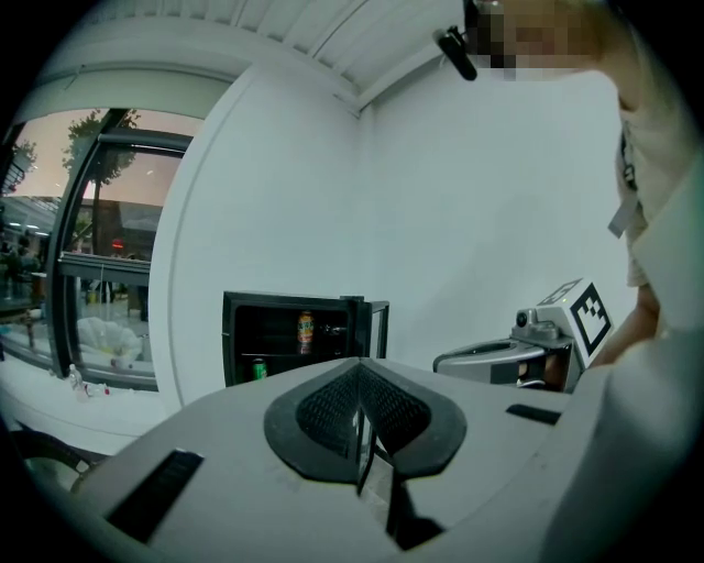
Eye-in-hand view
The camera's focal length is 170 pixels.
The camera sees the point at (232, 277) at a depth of 61.5 cm.
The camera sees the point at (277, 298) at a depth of 40.4 cm.
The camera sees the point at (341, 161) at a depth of 97.7 cm.
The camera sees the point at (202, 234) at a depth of 53.4 cm.
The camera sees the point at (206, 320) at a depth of 54.2 cm.
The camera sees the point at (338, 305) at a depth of 47.9 cm.
